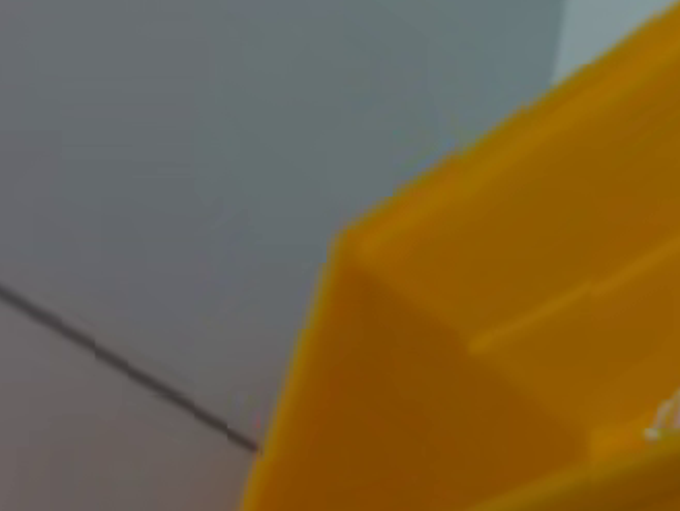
- point <600, 135> vs point <137, 336> farther: point <137, 336>
- depth order point <482, 160> vs point <321, 232> - farther: point <321, 232>
- point <472, 85> depth estimate: 24.2 inches
- which farther point <199, 363> vs point <296, 89>: point <296, 89>
